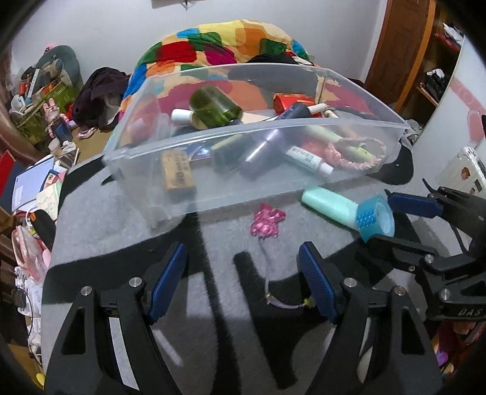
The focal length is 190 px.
Question: A list of the two items meant to run from right to left was accidentally written left to right. Which item heads that mistaken list, the pink charm or the blue tape roll?
[A] the pink charm
[B] the blue tape roll
Answer: [A]

Question: Numbering the items starting from the image's left edge, which gets number 1, the blue tape roll or the pink charm?
[A] the blue tape roll
[B] the pink charm
Answer: [B]

Question: Right or left: which direction should I push the mint tube to close its gap with the photo's centre line?
[A] left
[B] right
Answer: [A]

